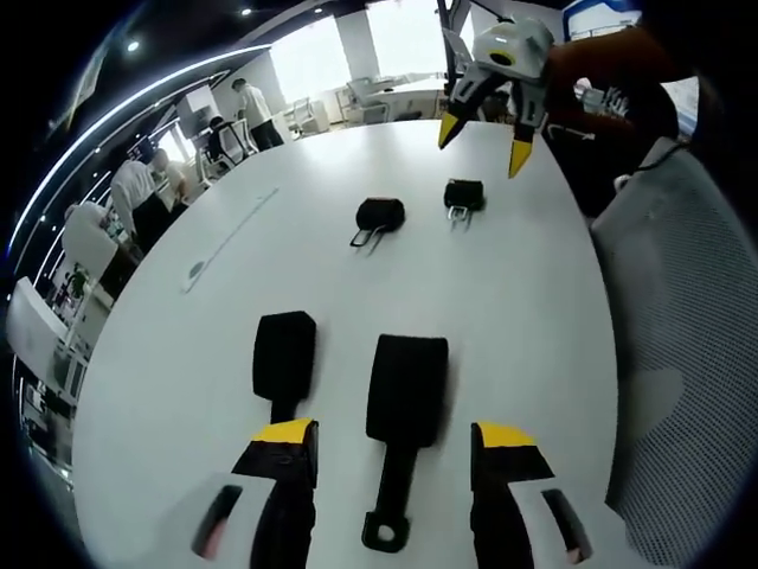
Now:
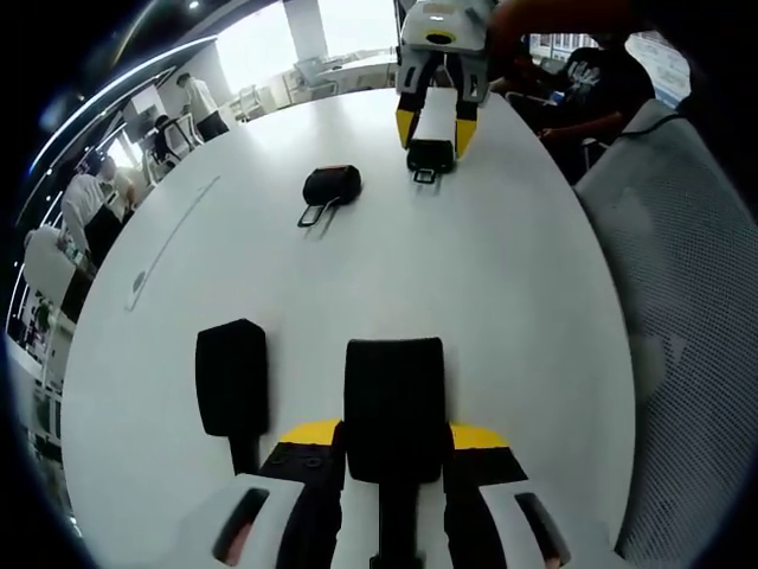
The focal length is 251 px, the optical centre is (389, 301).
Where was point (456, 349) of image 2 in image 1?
[461, 349]
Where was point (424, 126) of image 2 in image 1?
[461, 166]
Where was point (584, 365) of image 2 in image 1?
[572, 380]
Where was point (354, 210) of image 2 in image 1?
[398, 237]
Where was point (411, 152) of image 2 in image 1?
[448, 191]
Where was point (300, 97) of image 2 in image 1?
[352, 115]
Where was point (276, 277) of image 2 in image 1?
[329, 284]
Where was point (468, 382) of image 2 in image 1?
[470, 379]
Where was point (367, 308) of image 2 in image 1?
[400, 316]
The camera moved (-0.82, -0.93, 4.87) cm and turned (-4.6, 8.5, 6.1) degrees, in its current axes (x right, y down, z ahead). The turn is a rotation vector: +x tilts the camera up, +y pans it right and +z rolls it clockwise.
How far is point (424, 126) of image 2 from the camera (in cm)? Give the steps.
Match in image 1: (461, 166)
Lens distortion: too large to triangulate
Depth ≈ 32.5 cm
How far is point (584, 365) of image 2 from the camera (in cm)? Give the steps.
Match in image 1: (572, 380)
Lens distortion: too large to triangulate
Depth ≈ 13.4 cm
